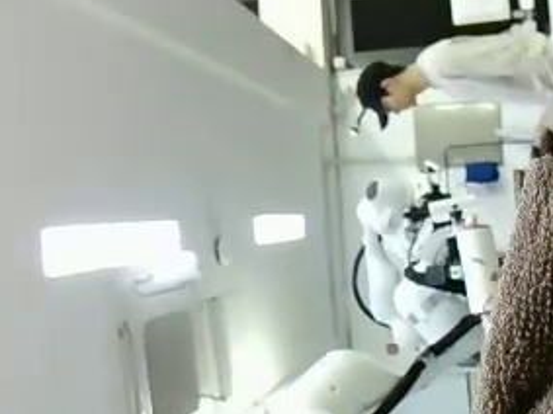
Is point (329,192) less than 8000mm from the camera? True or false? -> true
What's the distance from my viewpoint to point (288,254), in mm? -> Maybe 4598mm.
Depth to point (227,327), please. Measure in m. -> Depth: 3.674m.
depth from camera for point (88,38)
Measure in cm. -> Estimated at 282.5cm.
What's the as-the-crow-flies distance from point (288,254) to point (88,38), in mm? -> That's roughly 2207mm.
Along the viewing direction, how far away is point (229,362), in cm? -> Approximately 364.6cm.
